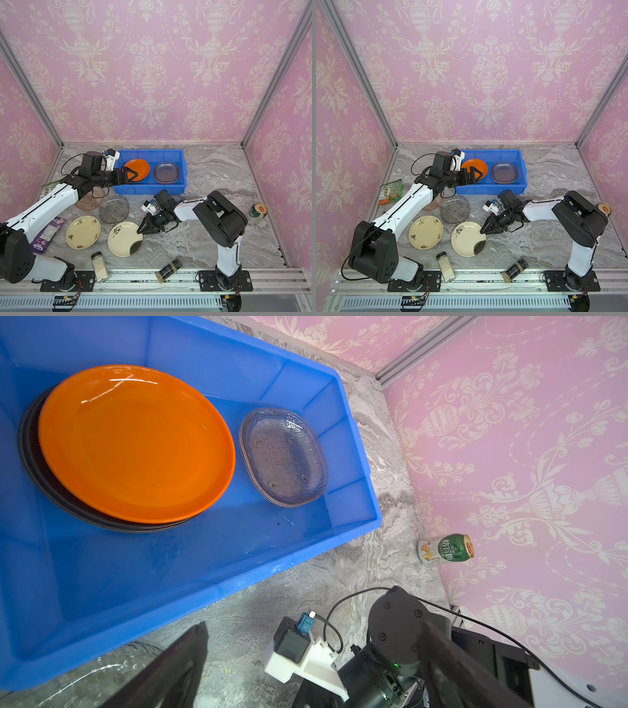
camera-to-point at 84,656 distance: 11.9 cm
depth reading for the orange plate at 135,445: 21.1 cm
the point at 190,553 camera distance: 24.4 cm
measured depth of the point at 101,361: 20.8 cm
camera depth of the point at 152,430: 22.3 cm
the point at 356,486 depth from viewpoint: 35.3 cm
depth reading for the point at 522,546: 57.2 cm
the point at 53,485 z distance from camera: 16.8 cm
